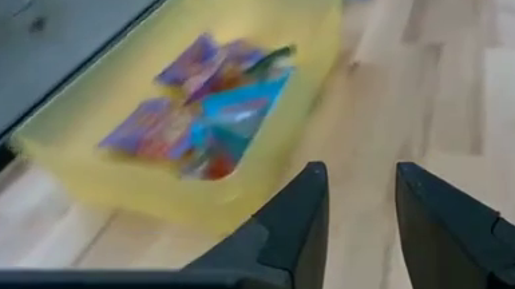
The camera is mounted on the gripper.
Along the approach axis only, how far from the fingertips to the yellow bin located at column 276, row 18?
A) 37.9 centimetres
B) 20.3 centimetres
A
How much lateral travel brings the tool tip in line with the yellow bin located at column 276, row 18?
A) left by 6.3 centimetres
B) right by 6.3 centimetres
A
